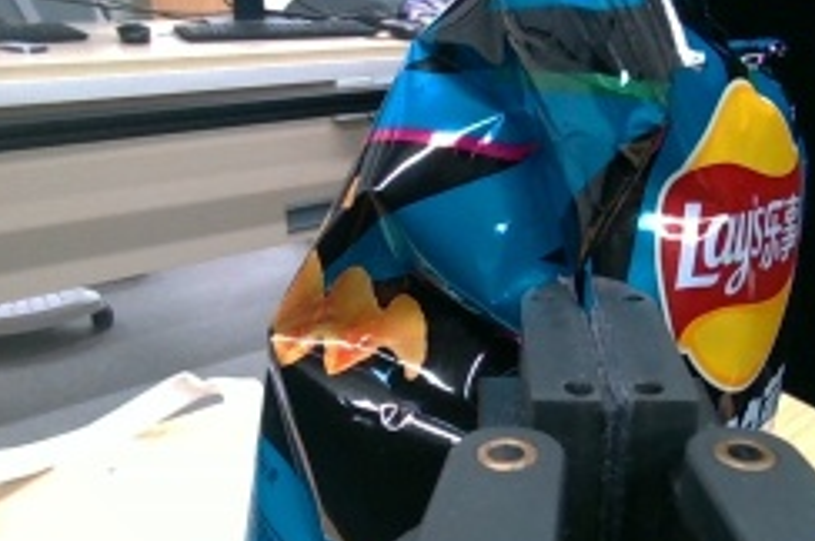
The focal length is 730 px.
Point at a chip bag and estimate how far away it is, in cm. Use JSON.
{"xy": [579, 155], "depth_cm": 12.0}
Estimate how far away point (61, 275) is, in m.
1.347
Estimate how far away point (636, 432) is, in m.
0.081
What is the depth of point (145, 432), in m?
0.538
